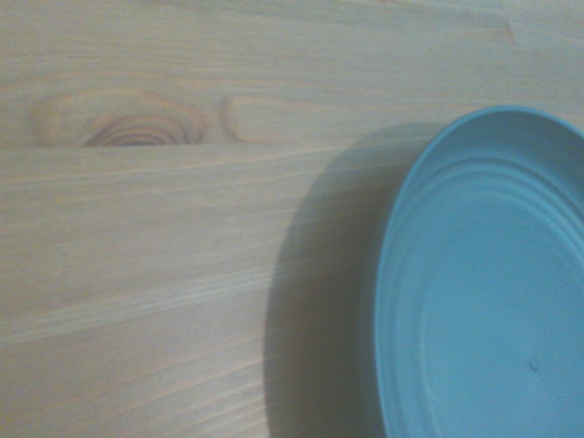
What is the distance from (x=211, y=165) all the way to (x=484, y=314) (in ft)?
0.386

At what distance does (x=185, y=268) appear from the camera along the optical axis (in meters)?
0.154

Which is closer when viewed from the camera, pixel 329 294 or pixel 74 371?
pixel 74 371

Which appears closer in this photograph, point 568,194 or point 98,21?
point 98,21

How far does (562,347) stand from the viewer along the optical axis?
0.229 meters

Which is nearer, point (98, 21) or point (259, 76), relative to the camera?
point (98, 21)

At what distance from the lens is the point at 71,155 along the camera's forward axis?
0.145 meters

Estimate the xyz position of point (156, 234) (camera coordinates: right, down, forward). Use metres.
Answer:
(-0.037, 0.002, 0.152)

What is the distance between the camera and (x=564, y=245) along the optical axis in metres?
0.245

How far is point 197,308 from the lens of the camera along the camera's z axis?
15.3 cm

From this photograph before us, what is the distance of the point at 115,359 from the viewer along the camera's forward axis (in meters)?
0.137

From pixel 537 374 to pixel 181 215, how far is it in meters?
0.153

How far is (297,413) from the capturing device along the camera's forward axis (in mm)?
161

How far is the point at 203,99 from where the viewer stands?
6.81 inches

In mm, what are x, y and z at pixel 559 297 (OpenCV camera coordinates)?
(115, 31, 236)

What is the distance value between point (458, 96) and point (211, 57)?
0.125m

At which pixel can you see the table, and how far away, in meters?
[165,237], 0.153 meters

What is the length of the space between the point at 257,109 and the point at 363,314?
76 mm
